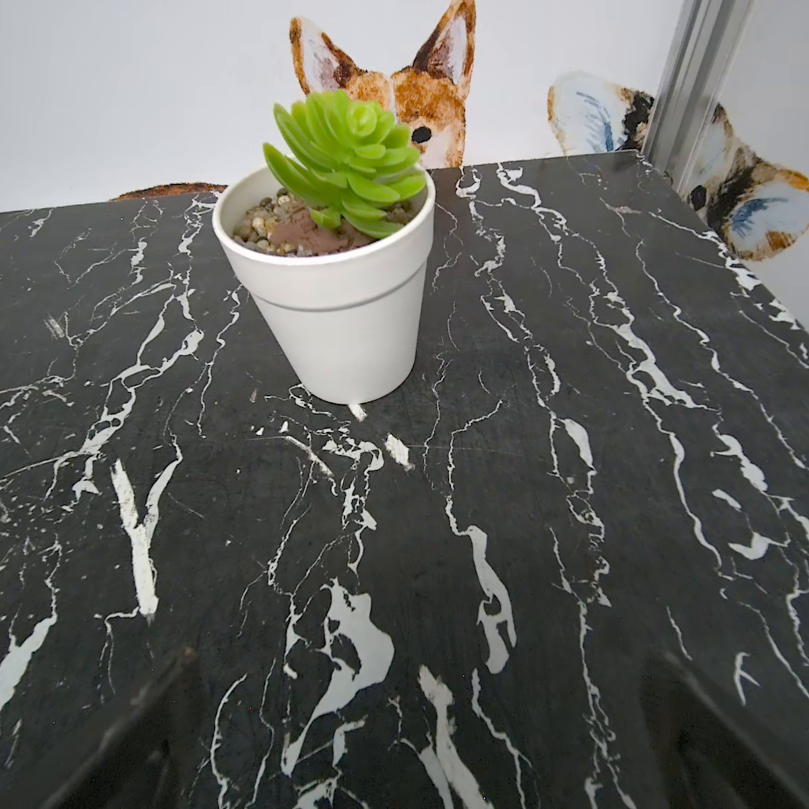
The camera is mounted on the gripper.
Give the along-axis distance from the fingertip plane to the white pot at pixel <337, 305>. 4.4 in
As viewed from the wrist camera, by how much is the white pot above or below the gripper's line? up: 1.7 in
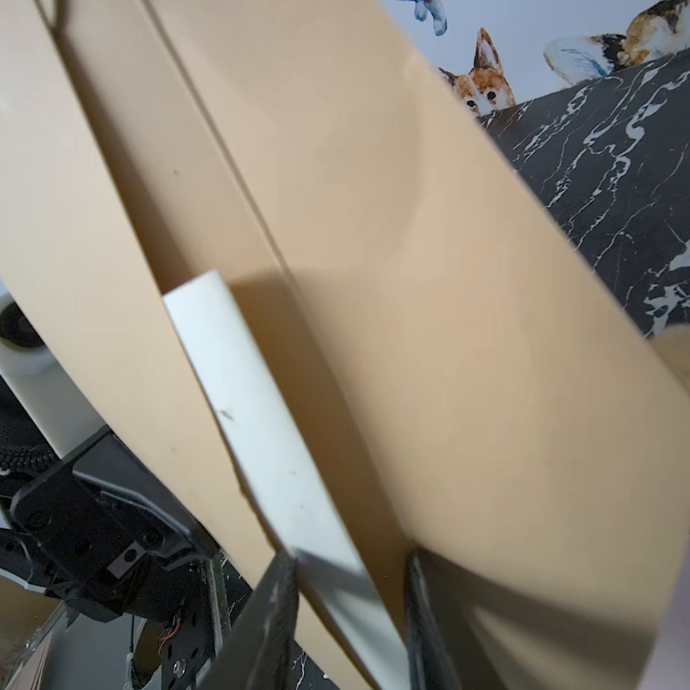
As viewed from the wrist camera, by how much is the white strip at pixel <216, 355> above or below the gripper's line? up: 2.2 in
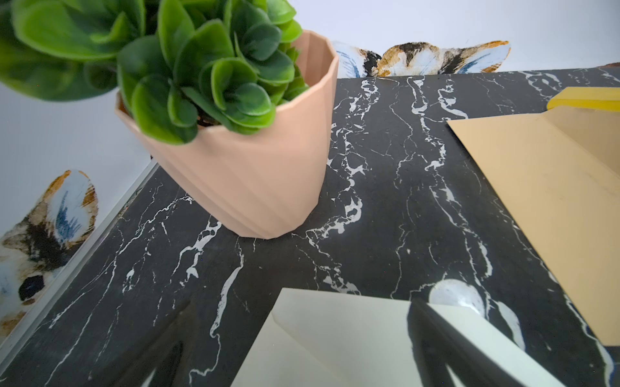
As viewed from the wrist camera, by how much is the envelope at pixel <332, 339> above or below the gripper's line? down: 2.3 in
